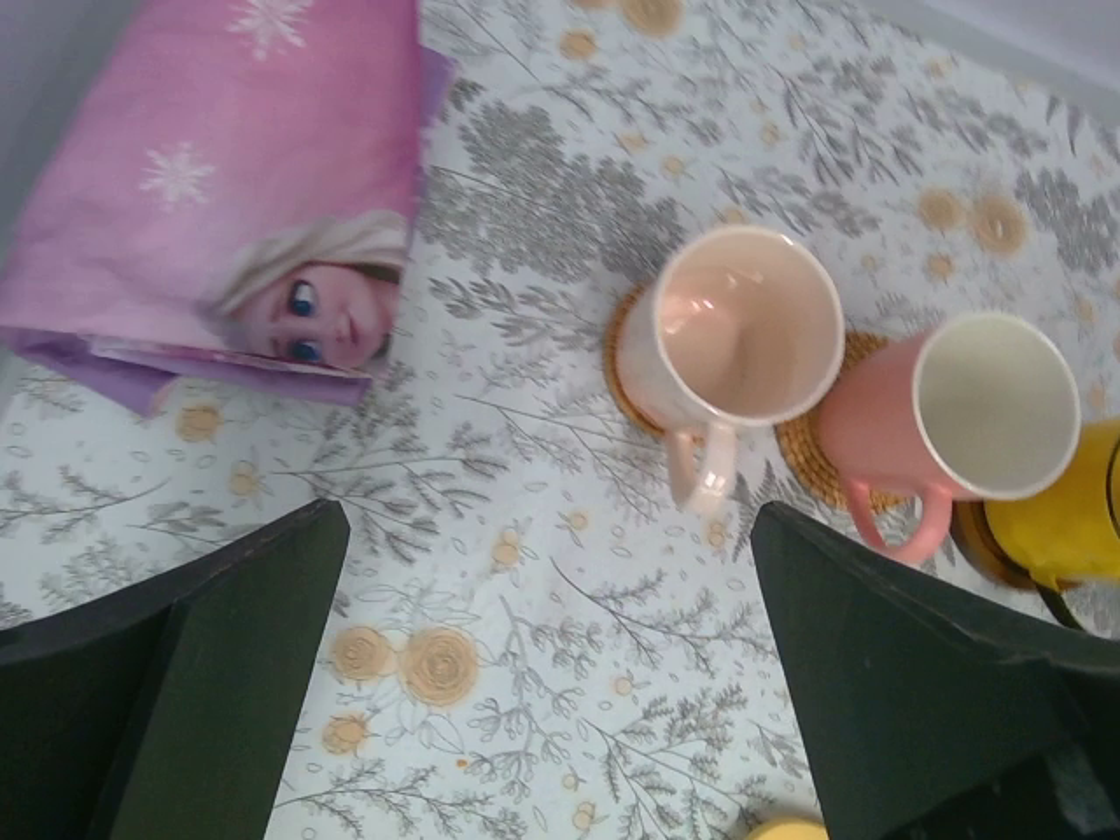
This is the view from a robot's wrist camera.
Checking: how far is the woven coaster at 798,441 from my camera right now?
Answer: Roughly 386 millimetres.
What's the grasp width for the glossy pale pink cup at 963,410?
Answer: Just about 76 millimetres.
